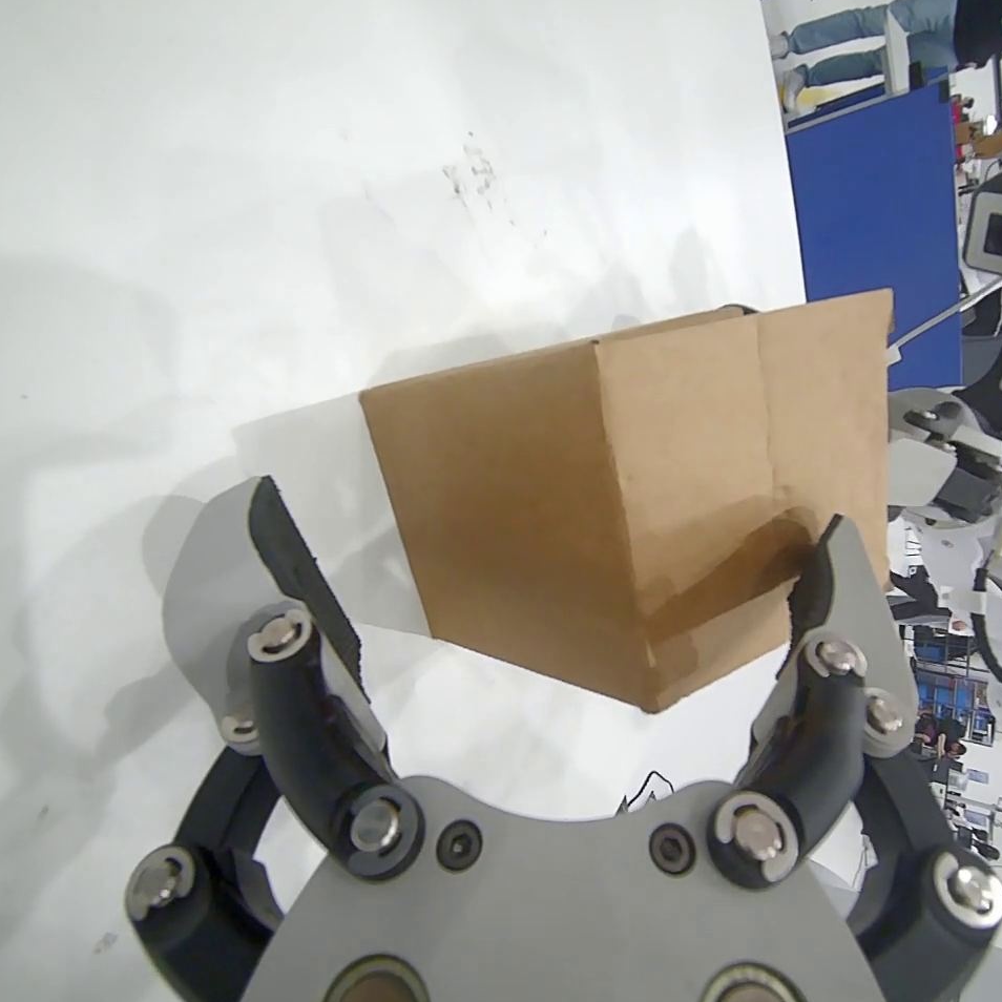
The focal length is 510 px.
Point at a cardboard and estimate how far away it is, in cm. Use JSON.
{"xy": [613, 513], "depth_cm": 9.4}
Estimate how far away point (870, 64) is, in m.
2.341
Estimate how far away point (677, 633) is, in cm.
10.4
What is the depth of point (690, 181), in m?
0.293
